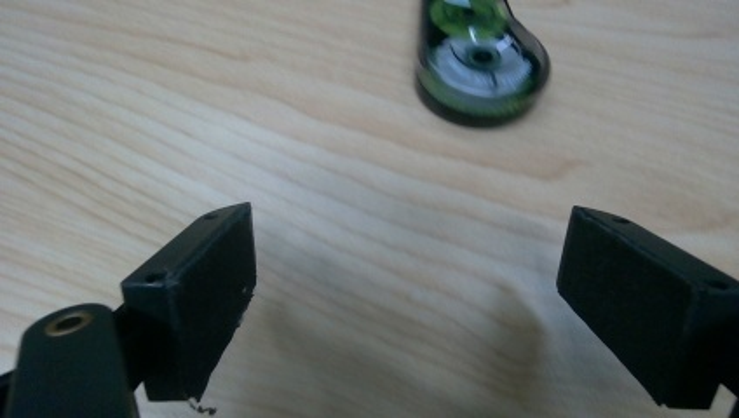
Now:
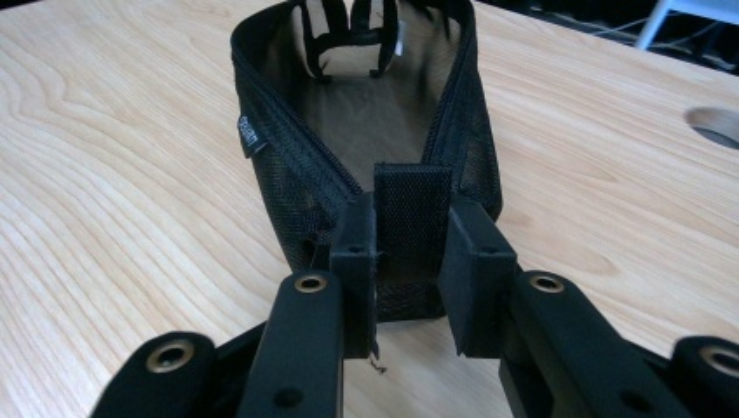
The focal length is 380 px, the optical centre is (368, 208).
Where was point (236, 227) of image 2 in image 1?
out of view
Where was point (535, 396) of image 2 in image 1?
on the gripper
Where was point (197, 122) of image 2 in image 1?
out of view
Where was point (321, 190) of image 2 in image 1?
out of view
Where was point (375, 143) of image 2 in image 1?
out of view
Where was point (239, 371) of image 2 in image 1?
on the gripper
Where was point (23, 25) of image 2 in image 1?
out of view
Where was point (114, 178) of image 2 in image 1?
out of view
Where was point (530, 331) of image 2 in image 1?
on the gripper
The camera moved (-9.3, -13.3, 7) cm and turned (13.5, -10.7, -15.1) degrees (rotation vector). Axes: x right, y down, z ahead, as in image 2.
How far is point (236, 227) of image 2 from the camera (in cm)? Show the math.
Same point in image 1: out of view, so can't triangulate
Depth by eye ≈ 18.4 cm
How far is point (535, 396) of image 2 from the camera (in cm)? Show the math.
Same point in image 1: it moves with the camera, so can't triangulate
Depth by eye ≈ 6.5 cm
